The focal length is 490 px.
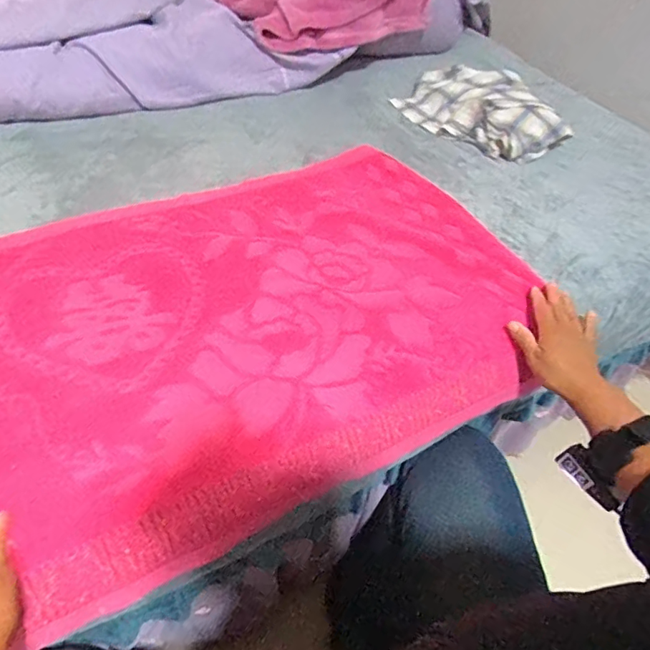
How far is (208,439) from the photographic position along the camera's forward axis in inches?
18.22

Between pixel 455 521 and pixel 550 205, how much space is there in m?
0.489

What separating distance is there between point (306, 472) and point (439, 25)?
97.8 cm

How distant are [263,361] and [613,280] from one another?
48.9cm

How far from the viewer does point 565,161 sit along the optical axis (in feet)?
2.690

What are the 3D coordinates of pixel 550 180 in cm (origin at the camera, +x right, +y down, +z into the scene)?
(36.5, -23.3, 78.6)

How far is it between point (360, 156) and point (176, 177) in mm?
290

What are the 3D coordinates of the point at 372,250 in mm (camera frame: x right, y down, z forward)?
(64, -99, 651)

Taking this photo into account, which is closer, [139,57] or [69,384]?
[69,384]

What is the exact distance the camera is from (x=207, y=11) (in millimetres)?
860

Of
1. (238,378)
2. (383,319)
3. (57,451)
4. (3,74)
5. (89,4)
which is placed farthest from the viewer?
(89,4)

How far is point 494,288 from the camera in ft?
2.037

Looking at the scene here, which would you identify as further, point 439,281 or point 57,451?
point 439,281

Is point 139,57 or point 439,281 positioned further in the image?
point 139,57

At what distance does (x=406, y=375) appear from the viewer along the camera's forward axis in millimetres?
540

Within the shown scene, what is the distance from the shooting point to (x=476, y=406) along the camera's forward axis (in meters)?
0.560

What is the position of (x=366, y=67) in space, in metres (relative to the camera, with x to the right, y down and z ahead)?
(0.084, -0.514, 0.972)

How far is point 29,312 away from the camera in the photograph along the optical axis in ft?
1.772

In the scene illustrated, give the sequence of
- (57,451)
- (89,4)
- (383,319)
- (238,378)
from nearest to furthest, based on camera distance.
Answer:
1. (57,451)
2. (238,378)
3. (383,319)
4. (89,4)

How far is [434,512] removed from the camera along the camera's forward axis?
0.579 m

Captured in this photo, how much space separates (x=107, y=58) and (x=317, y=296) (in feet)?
1.914

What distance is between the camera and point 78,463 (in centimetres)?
43.9

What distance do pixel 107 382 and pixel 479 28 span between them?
115.2 centimetres
